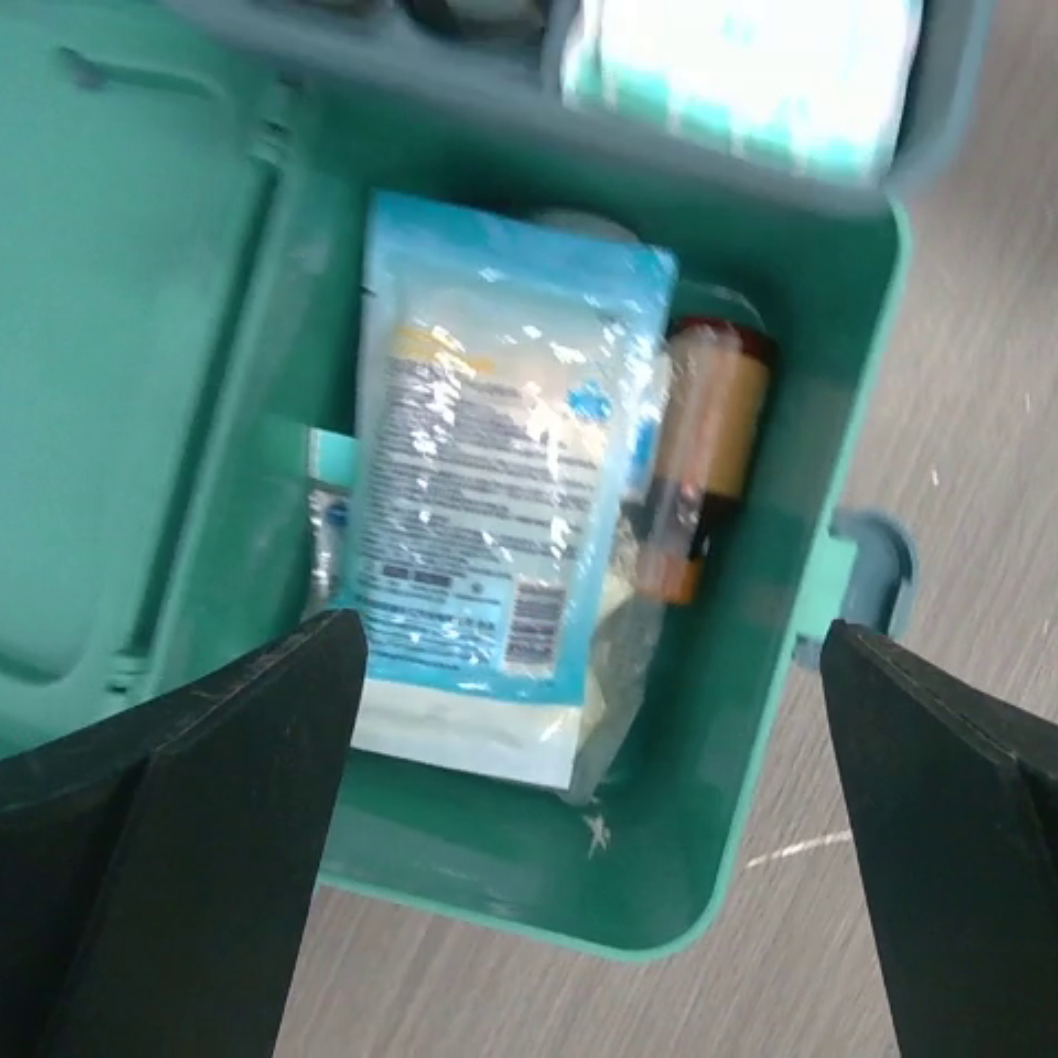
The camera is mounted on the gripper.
the blue-and-white pack at pixel (510, 331) real width	0.082 metres
depth of the blue-and-white pack at pixel (510, 331)	0.263 metres
length (the blue-and-white pack at pixel (510, 331))	0.171 metres
